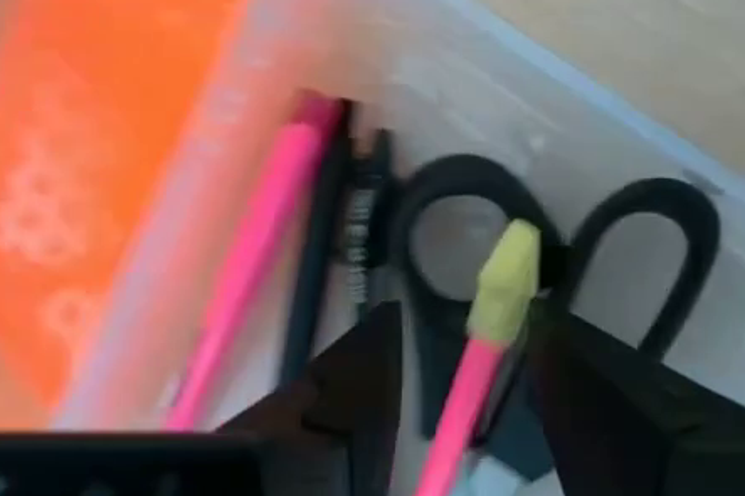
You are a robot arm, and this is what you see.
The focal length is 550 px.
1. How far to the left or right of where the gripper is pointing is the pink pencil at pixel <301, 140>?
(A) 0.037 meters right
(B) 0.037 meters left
(B) 0.037 meters left
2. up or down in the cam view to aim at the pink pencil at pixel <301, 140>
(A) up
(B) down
(A) up
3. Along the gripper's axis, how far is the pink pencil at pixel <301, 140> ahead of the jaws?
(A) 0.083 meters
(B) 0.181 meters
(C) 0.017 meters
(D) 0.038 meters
(D) 0.038 meters
